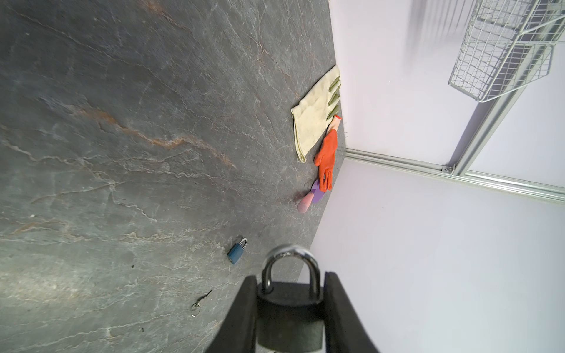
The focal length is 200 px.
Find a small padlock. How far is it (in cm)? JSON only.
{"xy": [236, 253], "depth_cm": 33.5}
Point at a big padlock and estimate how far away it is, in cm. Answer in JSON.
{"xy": [290, 318], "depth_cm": 8.2}
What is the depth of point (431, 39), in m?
0.447
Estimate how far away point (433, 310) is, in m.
0.575
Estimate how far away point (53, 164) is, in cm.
14.4
